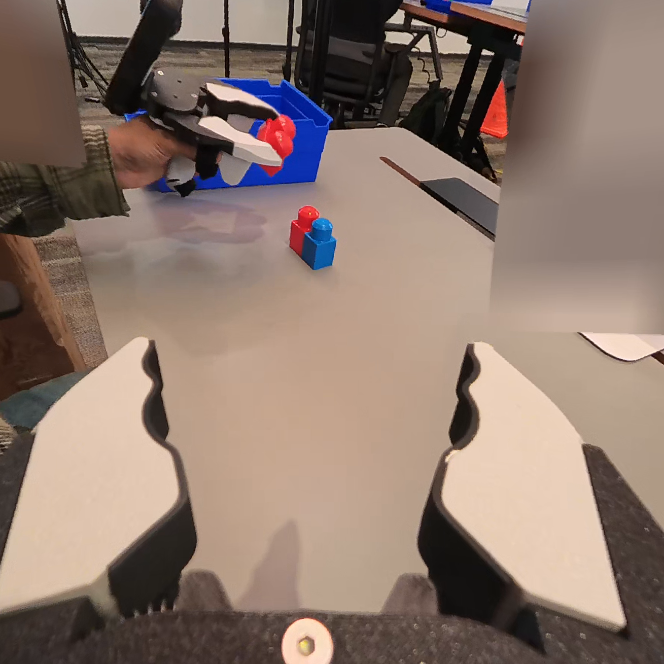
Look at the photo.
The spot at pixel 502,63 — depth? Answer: It's about 244.1 centimeters away.
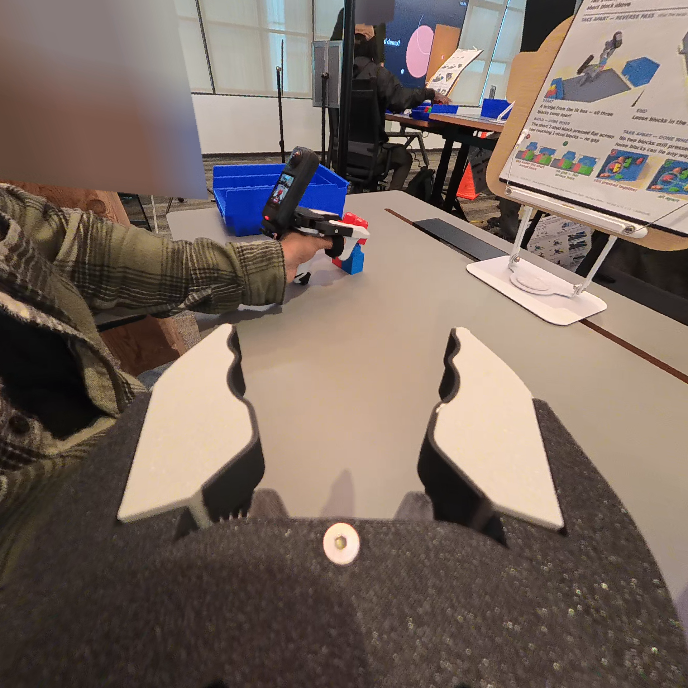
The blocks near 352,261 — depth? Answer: It's about 55.2 centimeters away.
